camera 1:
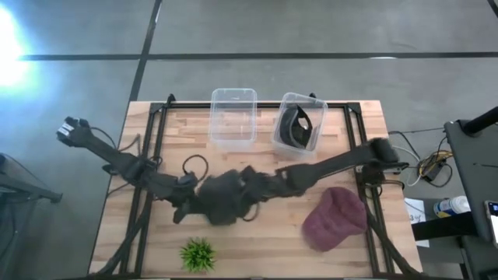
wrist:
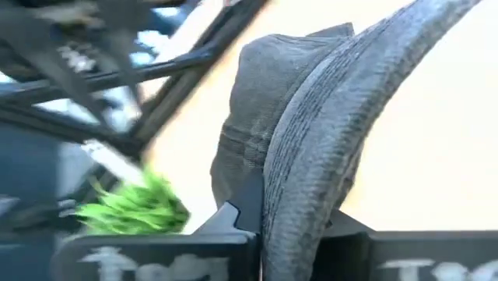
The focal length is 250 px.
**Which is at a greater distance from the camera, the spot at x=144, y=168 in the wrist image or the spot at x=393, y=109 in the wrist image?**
It would be the spot at x=144, y=168 in the wrist image.

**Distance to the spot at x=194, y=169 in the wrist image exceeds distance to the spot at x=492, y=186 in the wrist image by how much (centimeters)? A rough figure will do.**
Something like 21 centimeters.

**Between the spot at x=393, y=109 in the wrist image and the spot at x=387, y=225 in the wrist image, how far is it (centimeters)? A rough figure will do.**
It's about 12 centimeters.

